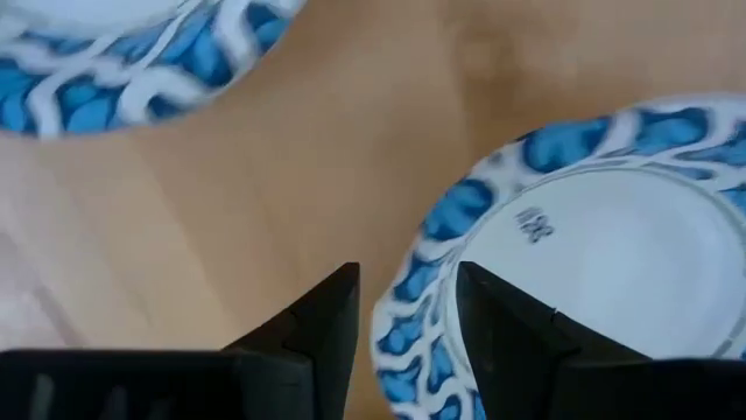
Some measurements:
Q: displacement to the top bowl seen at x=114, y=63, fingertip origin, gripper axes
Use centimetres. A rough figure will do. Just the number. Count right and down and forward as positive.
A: (-9, -6, 2)
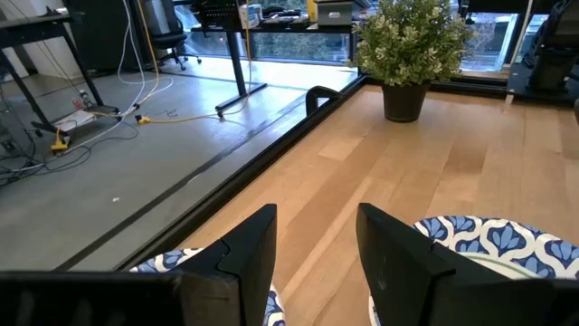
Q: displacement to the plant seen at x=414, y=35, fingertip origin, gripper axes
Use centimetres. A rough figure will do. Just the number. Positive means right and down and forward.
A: (18, -9, 39)
